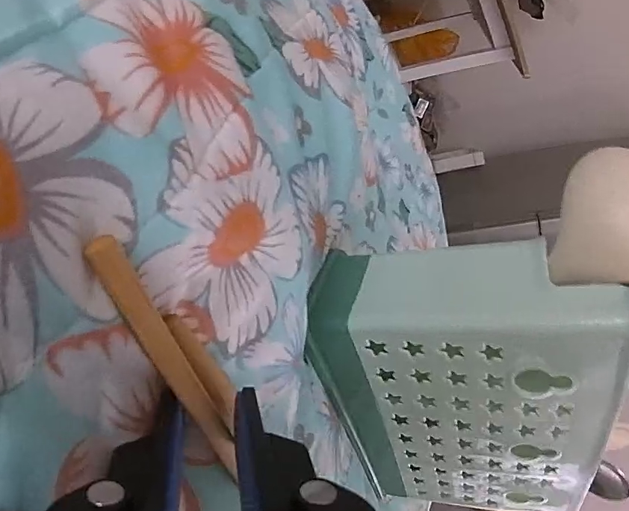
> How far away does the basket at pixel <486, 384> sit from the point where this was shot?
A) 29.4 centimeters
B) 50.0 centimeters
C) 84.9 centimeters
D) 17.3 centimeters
D
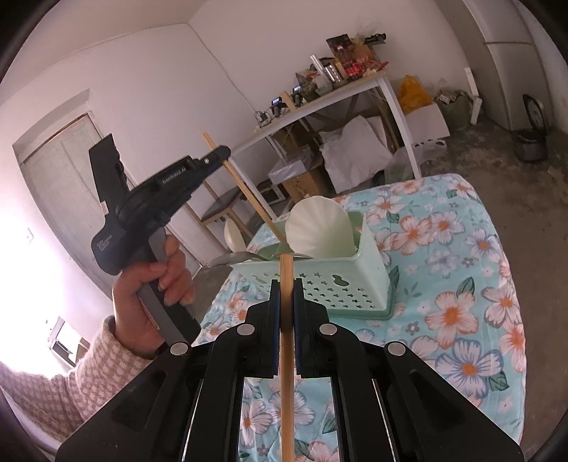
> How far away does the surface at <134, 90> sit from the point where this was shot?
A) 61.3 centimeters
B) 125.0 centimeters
B
